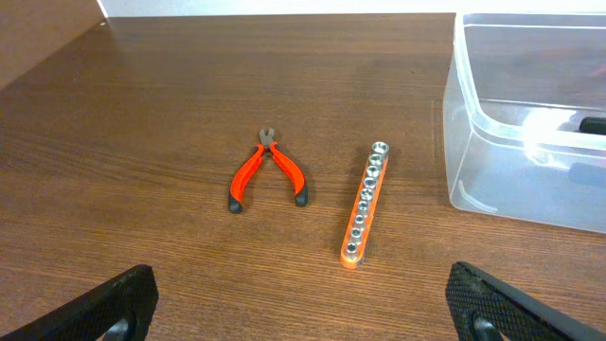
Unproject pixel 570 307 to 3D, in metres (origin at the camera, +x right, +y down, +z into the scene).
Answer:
(0.176, 0.090, 0.202)

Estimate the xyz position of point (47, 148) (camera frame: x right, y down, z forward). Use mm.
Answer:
(-306, -28, 362)

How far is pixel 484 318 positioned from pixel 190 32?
0.613m

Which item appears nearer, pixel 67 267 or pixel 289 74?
pixel 67 267

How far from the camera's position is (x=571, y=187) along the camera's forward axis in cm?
20.4

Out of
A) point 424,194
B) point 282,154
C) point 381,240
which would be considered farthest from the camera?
point 282,154

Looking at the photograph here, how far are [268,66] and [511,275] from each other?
38.0cm

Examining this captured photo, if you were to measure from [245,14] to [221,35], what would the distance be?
0.090 m

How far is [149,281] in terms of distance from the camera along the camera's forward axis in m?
0.092

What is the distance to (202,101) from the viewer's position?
0.400m

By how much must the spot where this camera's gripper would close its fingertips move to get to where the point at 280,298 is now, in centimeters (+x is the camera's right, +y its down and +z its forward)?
(-1.6, 5.8, 12.6)

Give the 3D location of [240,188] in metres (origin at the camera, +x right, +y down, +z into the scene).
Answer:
(-0.059, 0.015, 0.283)

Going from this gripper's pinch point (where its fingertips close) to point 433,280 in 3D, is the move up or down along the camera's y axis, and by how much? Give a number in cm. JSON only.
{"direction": "down", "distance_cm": 4.5}

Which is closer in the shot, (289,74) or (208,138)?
(208,138)

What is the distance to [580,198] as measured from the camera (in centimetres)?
21.0

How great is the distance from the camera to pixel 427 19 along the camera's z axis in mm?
512

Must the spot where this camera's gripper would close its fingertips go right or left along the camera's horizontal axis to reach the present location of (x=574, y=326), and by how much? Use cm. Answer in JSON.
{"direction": "right", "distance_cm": 5.2}

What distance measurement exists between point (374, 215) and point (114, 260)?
0.726 feet

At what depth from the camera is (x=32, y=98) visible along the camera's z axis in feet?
1.456

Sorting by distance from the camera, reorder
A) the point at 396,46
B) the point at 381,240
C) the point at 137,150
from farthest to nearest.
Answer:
the point at 396,46
the point at 137,150
the point at 381,240

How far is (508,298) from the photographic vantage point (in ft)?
0.226

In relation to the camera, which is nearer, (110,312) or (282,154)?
(110,312)

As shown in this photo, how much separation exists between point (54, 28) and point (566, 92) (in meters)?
0.778

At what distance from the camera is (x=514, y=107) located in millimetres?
340

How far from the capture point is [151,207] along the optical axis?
28.8 cm

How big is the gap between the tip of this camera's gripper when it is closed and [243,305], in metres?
0.147

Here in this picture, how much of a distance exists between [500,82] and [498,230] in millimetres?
181
